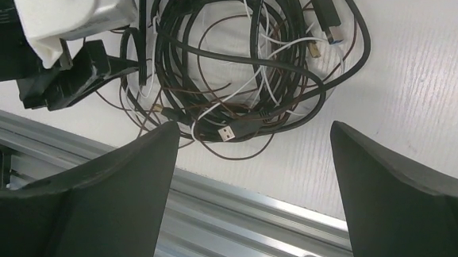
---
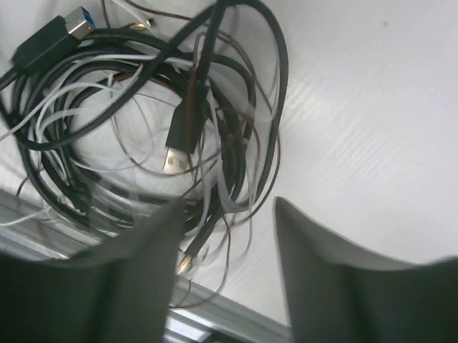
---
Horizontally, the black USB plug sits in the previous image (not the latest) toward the right.
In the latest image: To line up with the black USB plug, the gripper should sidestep left.
